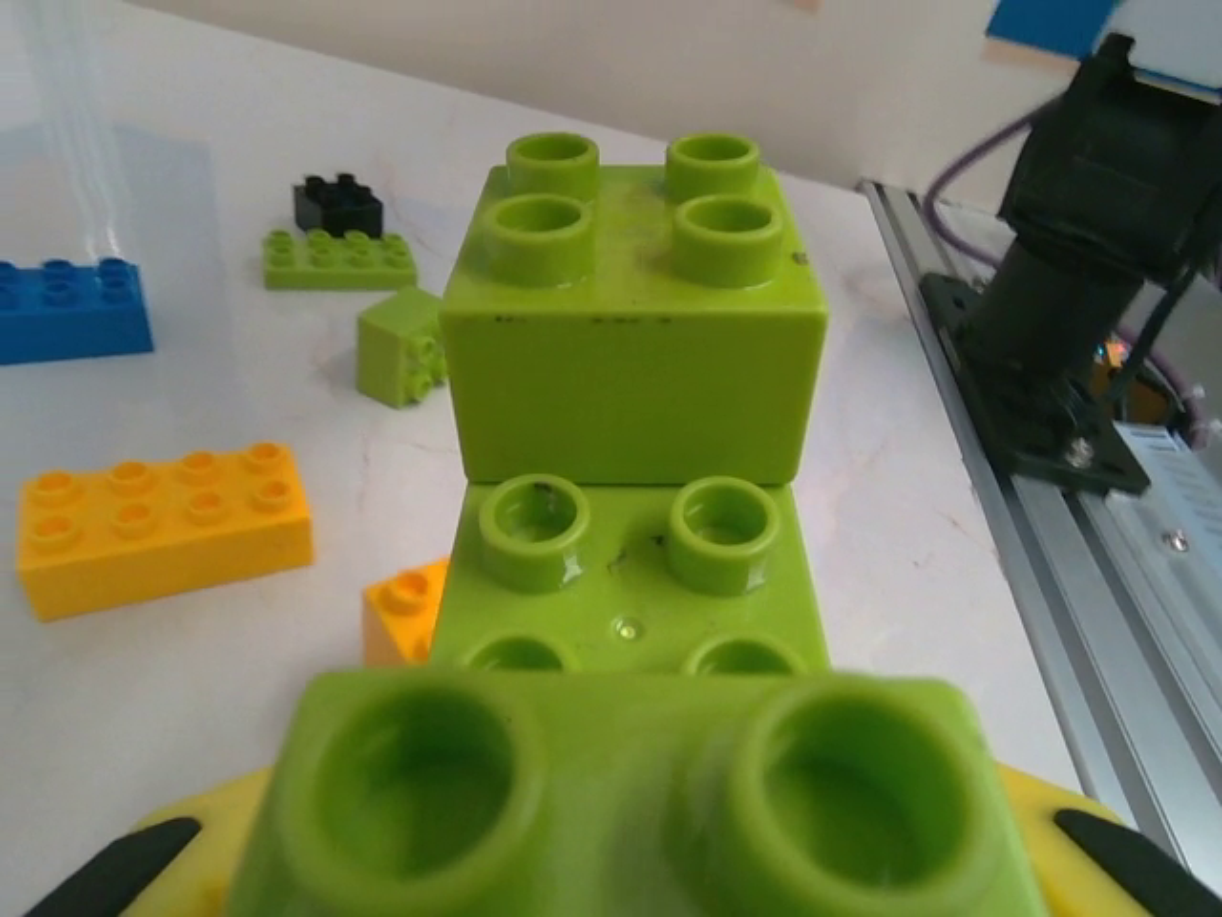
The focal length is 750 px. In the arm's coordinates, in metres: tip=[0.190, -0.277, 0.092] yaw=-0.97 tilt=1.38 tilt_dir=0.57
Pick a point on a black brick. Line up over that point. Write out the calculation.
Black brick: pixel (335, 201)
Going straight down, the gripper lands at: (624, 736)
Gap right in the image ≈ -0.124 m
Gap up in the image ≈ 0.290 m
Image right, in the arm's axes = (cos(yaw), sin(yaw)) = (cos(-0.97), sin(-0.97)) = (0.565, -0.825)
Image up, in the arm's axes = (-sin(yaw), cos(yaw)) = (0.825, 0.565)
Move = gap right · image right + gap up · image up = -0.124 · (0.565, -0.825) + 0.290 · (0.825, 0.565) = (0.169, 0.266) m
Goal = tip + move = (0.190, -0.277) + (0.169, 0.266) = (0.359, -0.011) m
Length of the move = √(0.169² + 0.266²) = 0.315 m
Already lined up (within 0.02 m)? 0.315 ≥ 0.02, so no
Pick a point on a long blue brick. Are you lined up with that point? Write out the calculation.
Long blue brick: pixel (67, 308)
Going straight down, the gripper lands at: (624, 736)
Gap right in the image ≈ -0.176 m
Gap up in the image ≈ 0.171 m
Image right, in the arm's axes = (cos(yaw), sin(yaw)) = (cos(-0.97), sin(-0.97)) = (0.565, -0.825)
Image up, in the arm's axes = (-sin(yaw), cos(yaw)) = (0.825, 0.565)
Move = gap right · image right + gap up · image up = -0.176 · (0.565, -0.825) + 0.171 · (0.825, 0.565) = (0.042, 0.242) m
Goal = tip + move = (0.190, -0.277) + (0.042, 0.242) = (0.232, -0.035) m
Length of the move = √(0.042² + 0.242²) = 0.246 m
Lined up (within 0.02 m)? 0.246 ≥ 0.02, so no
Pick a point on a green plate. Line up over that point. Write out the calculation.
Green plate: pixel (340, 258)
Going straight down, the gripper lands at: (624, 736)
Gap right in the image ≈ -0.113 m
Gap up in the image ≈ 0.259 m
Image right, in the arm's axes = (cos(yaw), sin(yaw)) = (cos(-0.97), sin(-0.97)) = (0.565, -0.825)
Image up, in the arm's axes = (-sin(yaw), cos(yaw)) = (0.825, 0.565)
Move = gap right · image right + gap up · image up = -0.113 · (0.565, -0.825) + 0.259 · (0.825, 0.565) = (0.150, 0.240) m
Goal = tip + move = (0.190, -0.277) + (0.150, 0.240) = (0.340, -0.037) m
Length of the move = √(0.150² + 0.240²) = 0.283 m
Already lined up (within 0.02 m)? 0.283 ≥ 0.02, so no
